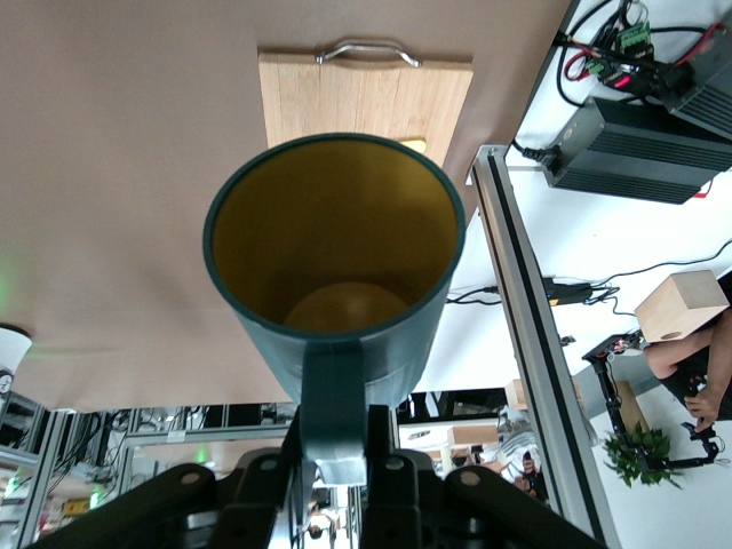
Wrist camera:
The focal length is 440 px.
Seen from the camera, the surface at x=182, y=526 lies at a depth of 10 centimetres.
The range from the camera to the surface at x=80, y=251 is 75 centimetres.
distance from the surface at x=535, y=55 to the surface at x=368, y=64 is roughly 19 centimetres
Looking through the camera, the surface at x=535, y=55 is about 51 centimetres away.
